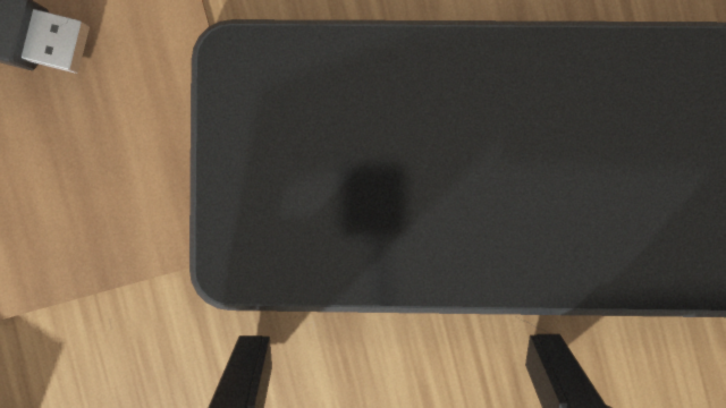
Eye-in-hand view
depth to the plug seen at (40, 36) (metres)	0.137
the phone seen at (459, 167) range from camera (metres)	0.135
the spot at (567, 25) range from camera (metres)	0.134
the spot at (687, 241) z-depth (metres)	0.134
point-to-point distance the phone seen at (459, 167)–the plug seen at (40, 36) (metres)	0.104
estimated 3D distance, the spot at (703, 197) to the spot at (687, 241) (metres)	0.011
